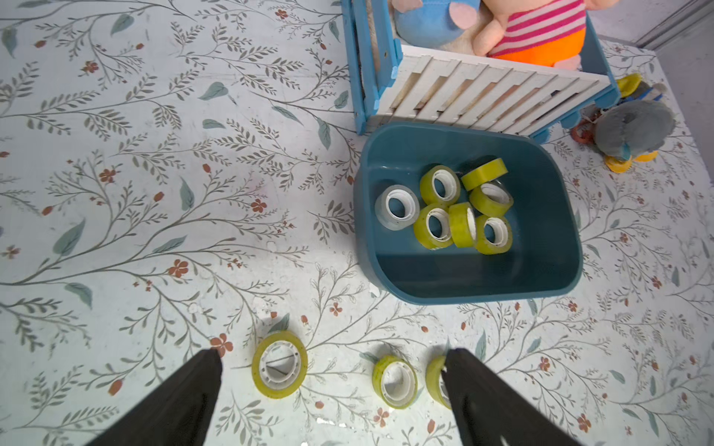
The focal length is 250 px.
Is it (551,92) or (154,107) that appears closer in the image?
(154,107)

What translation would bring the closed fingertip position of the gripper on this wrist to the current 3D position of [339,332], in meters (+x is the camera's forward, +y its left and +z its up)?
(0.155, 0.001, -0.054)

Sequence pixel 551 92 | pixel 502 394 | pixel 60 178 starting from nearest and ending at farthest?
pixel 502 394 → pixel 60 178 → pixel 551 92

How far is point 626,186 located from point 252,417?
0.60 meters

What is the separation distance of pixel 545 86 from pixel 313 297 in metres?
0.34

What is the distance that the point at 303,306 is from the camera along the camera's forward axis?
249mm

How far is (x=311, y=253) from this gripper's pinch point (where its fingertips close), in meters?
0.17

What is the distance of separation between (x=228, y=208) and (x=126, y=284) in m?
0.10

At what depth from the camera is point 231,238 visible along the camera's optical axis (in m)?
0.25

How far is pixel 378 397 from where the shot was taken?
0.801ft

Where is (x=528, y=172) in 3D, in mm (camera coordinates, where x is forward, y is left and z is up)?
(316, -239, 57)

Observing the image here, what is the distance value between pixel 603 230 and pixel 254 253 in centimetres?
48.7

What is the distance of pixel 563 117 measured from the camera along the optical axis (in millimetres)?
335

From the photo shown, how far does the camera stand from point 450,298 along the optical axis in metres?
0.21

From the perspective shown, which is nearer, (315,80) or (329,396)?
(329,396)

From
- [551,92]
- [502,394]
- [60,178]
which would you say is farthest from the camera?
[551,92]

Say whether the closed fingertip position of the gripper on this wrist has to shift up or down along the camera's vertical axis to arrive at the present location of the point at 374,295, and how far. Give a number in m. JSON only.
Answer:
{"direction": "down", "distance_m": 0.024}

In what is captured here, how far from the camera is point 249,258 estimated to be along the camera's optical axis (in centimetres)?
24.6

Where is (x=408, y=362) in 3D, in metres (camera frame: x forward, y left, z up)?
(0.259, -0.072, -0.138)

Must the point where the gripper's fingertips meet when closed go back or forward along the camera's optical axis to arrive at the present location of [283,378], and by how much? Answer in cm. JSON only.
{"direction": "forward", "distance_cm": 12.6}

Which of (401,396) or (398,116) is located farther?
(398,116)

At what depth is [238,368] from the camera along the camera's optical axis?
222 millimetres

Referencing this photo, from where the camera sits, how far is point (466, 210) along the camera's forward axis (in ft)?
0.91

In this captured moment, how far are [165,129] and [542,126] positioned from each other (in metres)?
0.48

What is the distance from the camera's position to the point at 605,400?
0.30 m

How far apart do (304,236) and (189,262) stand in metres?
0.11

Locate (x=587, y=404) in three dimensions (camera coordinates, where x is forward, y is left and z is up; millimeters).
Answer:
(294, -293, -203)
